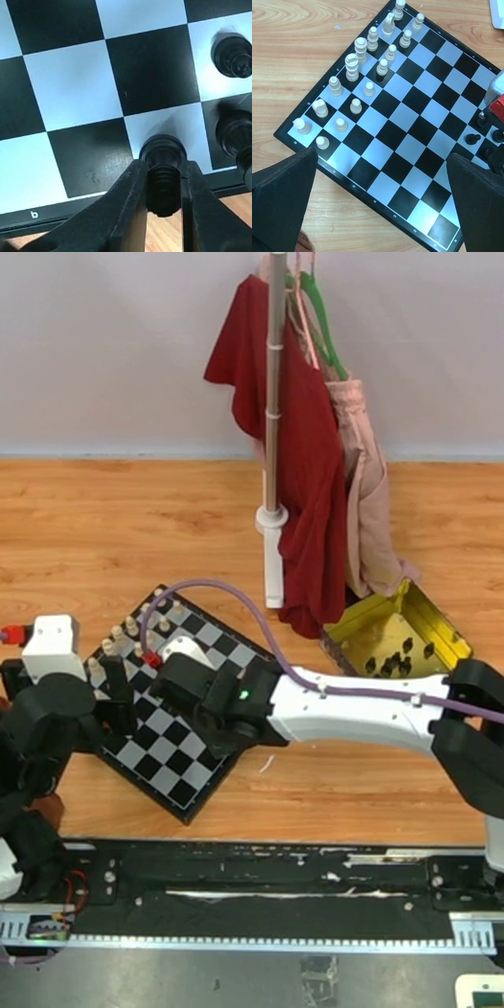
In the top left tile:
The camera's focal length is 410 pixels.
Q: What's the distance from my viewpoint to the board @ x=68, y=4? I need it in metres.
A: 0.152 metres
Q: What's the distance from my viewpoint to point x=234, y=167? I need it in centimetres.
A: 17.3 centimetres
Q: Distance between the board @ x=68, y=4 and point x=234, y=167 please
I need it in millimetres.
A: 93 millimetres
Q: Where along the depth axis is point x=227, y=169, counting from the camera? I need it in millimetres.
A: 173 millimetres
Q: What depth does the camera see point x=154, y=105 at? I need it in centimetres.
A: 16.4 centimetres
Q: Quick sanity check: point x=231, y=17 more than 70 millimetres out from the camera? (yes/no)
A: yes
